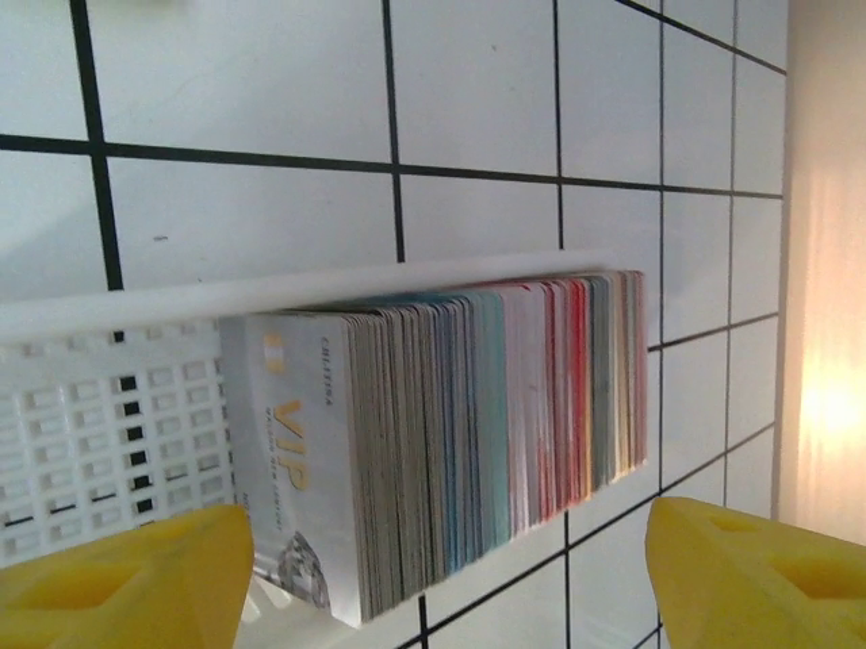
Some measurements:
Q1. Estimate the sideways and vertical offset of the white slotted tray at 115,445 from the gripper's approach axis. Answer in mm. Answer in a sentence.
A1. You'd move 94 millimeters to the left and 26 millimeters down.

